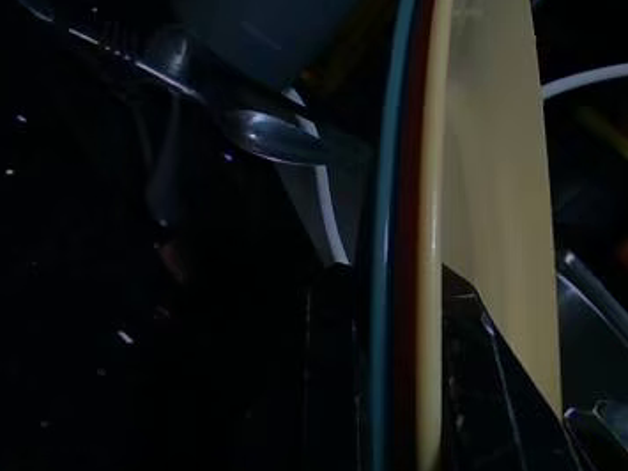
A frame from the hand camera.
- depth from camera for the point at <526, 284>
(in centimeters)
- That's 24.1 centimeters.
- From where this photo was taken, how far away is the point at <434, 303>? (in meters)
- It's about 0.079 meters away.
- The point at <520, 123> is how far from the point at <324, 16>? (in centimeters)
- That's roughly 29.9 centimeters.
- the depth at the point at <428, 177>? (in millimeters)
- 85 millimeters from the camera.
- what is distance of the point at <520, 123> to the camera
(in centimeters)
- 23.7 centimeters from the camera.
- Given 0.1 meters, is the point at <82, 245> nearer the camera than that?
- No.
